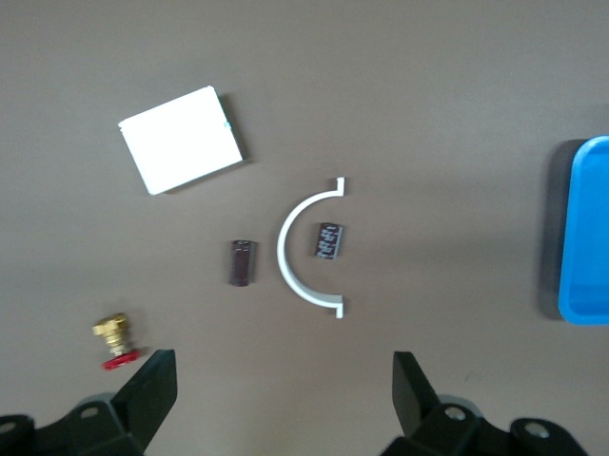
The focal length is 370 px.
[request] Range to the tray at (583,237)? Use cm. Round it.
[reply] The camera is 53 cm from the tray at (583,237).
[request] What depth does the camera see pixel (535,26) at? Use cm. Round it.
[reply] The depth is 48 cm.
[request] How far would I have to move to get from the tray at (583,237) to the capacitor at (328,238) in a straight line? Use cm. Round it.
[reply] I get 37 cm.
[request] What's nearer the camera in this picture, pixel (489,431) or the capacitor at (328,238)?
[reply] Pixel (489,431) is the nearer one.
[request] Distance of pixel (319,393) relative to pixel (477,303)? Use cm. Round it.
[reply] Looks like 28 cm.
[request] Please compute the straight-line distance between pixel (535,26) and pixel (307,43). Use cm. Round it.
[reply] The distance is about 30 cm.
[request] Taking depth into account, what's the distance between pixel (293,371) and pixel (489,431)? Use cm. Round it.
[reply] It's about 50 cm.
